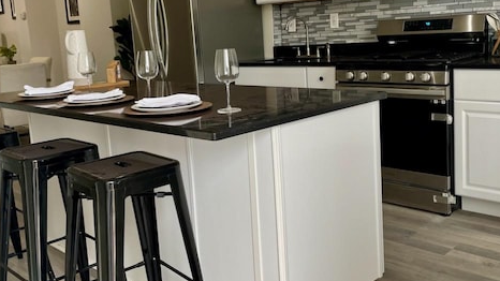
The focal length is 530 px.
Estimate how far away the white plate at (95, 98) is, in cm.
214.8
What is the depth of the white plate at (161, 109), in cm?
179.8
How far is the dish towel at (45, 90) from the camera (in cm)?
254.6
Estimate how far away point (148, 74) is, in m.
2.38
